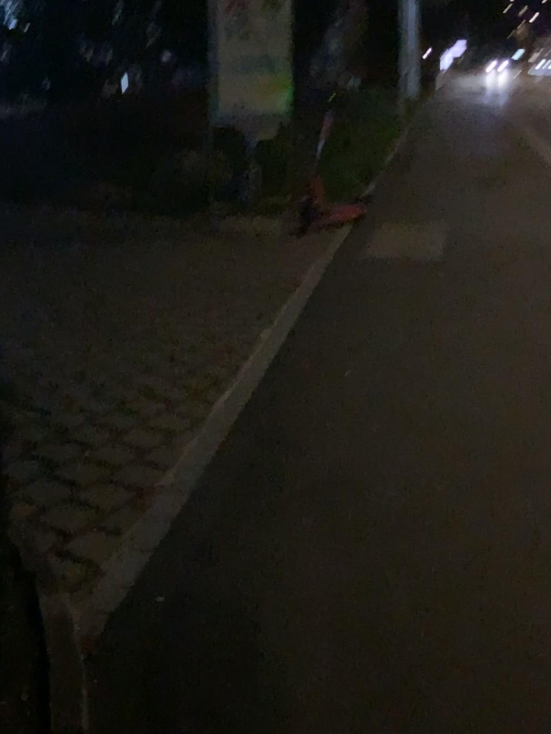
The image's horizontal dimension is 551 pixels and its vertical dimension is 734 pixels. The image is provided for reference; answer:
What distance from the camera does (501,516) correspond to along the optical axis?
297cm

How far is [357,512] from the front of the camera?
3.00 metres

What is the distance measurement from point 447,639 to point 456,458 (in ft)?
3.90

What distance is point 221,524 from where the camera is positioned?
2.93 metres

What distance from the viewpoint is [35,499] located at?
9.91 feet

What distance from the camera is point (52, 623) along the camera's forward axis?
226 centimetres

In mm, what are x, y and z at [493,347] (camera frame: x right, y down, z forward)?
(1173, -103, 4771)

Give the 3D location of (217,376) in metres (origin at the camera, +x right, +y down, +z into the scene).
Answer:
(-0.29, 0.05, 4.36)

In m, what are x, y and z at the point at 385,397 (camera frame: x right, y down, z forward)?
(0.51, 0.14, 4.08)

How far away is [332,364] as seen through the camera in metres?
4.54

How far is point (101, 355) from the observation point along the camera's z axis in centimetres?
460

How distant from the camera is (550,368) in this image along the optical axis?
4.45m

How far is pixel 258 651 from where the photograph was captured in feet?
7.41
